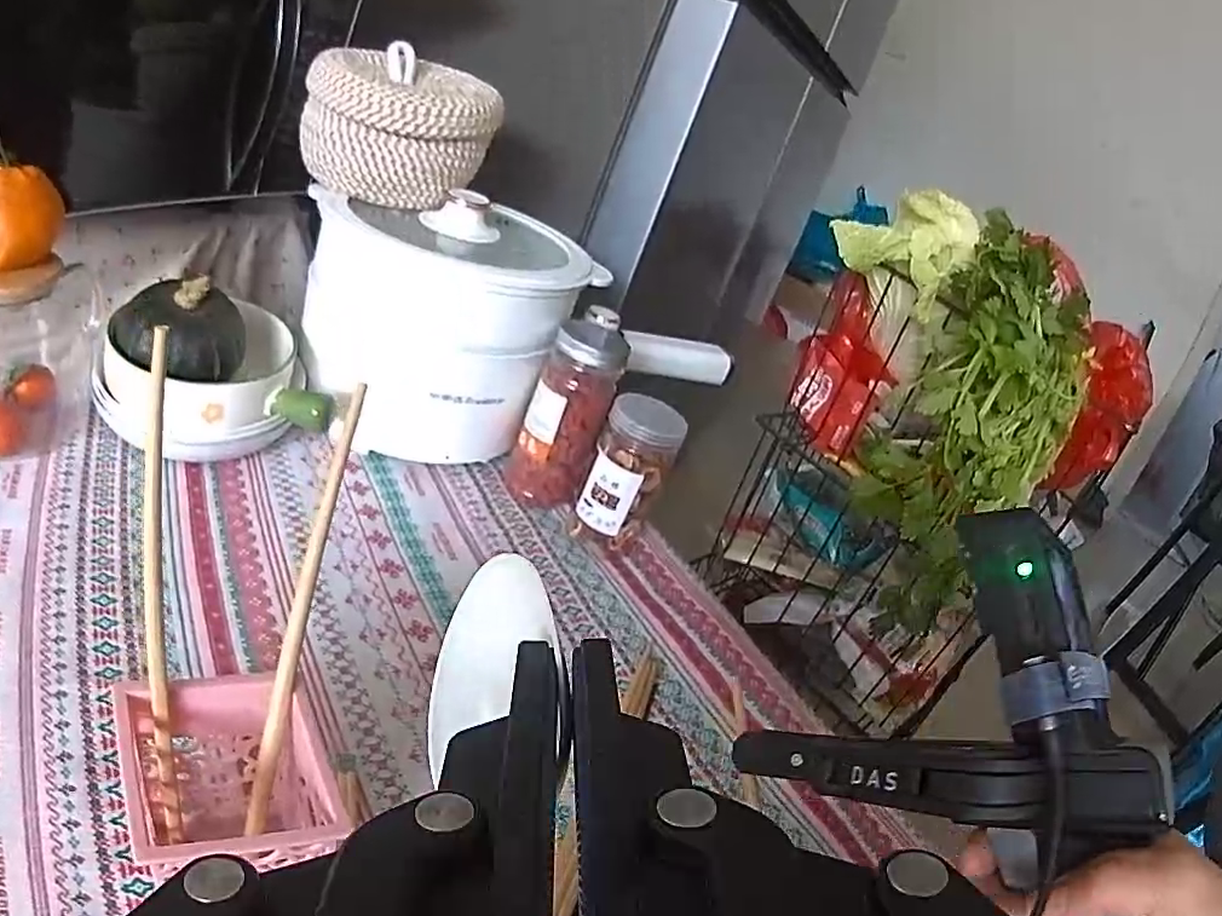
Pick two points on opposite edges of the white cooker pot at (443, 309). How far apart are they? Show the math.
Real size ≈ 22.4 cm
Edge pixels: (447, 462), (463, 192)
Apparent size = √((463 - 447)² + (462 - 192)²) = 270 px
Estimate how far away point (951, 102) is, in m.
2.62
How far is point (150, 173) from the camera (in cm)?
57.8
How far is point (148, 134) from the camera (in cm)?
54.8
